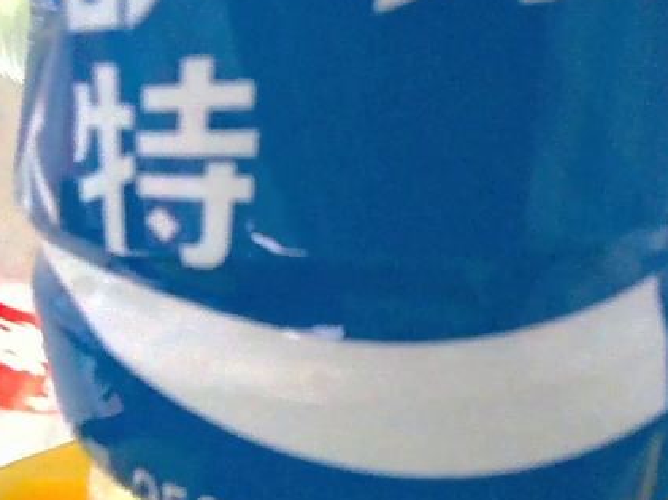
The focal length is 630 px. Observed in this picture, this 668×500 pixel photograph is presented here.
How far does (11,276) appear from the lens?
0.371 meters

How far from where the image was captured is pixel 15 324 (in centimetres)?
30.4

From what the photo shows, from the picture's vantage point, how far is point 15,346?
0.304 metres

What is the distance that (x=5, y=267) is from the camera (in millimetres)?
374
